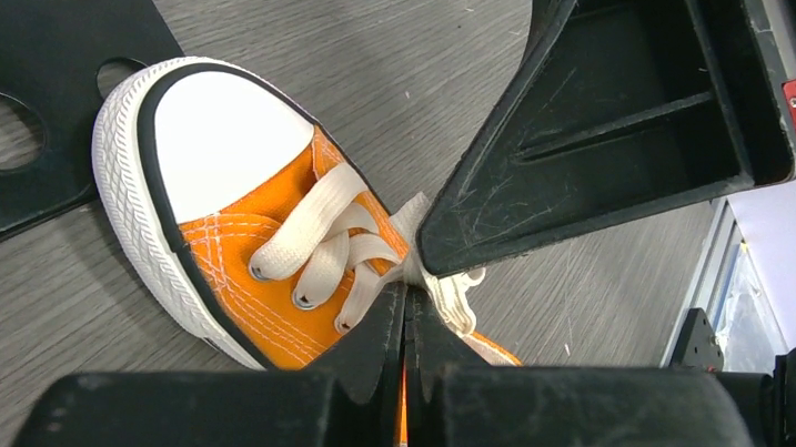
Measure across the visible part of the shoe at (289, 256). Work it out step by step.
Physical size ≈ 7.6 cm
Endpoints: (221, 351), (354, 168)
Size in pixels = √((354 - 221)² + (351 - 168)²) = 226 px
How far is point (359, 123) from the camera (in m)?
0.238
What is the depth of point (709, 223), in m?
0.547
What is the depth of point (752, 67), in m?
0.106
